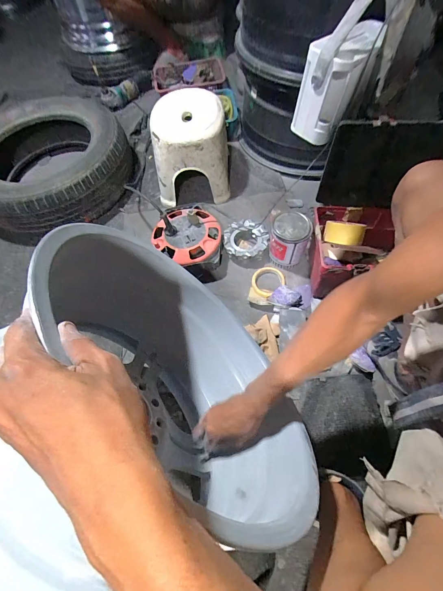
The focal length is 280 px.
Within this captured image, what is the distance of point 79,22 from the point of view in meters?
1.13

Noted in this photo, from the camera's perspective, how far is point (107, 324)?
1.806 ft

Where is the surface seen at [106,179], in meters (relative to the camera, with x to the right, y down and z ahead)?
(-0.346, -0.350, 0.832)

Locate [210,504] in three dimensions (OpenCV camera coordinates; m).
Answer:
(-0.016, 0.313, 0.415)

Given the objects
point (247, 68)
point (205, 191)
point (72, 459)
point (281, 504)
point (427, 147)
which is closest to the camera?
point (72, 459)

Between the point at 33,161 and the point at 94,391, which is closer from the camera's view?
the point at 94,391

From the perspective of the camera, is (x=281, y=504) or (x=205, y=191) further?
(x=205, y=191)

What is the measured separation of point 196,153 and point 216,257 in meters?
0.29

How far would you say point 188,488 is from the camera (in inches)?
21.95

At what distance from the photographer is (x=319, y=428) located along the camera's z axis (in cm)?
60.6

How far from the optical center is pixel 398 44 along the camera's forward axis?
18.13 inches

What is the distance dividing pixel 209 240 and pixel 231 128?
1.577 feet

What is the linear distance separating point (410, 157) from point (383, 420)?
58.1 cm

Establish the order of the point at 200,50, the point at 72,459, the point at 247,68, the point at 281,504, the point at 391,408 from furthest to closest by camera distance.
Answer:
1. the point at 200,50
2. the point at 247,68
3. the point at 391,408
4. the point at 281,504
5. the point at 72,459

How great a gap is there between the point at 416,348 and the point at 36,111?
1278 millimetres

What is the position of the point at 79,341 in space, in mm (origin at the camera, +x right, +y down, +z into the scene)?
(-103, 33, 202)

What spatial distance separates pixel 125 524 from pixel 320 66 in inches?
26.52

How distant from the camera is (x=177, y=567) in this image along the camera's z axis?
0.11 m

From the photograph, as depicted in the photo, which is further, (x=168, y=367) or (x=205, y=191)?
(x=205, y=191)

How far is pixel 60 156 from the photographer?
104.9 centimetres

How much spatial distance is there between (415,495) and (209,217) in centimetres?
70.9

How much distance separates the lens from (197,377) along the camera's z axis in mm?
600

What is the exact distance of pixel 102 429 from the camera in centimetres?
14.3
